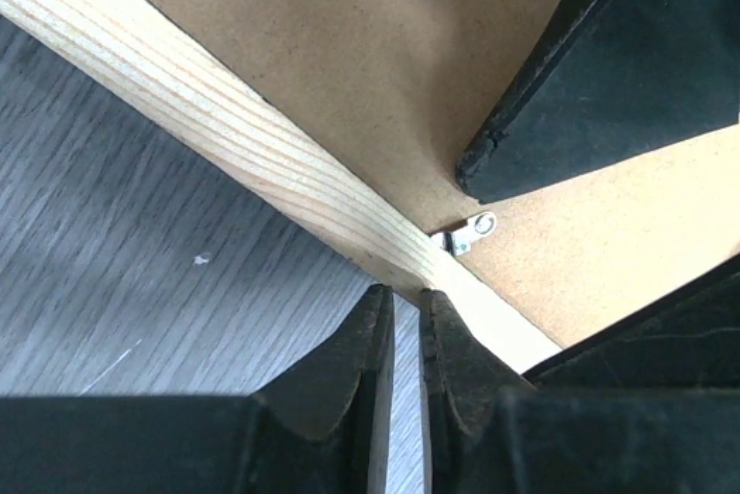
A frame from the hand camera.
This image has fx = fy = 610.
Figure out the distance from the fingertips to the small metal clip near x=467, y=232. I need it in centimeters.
Close to 2.5 cm.
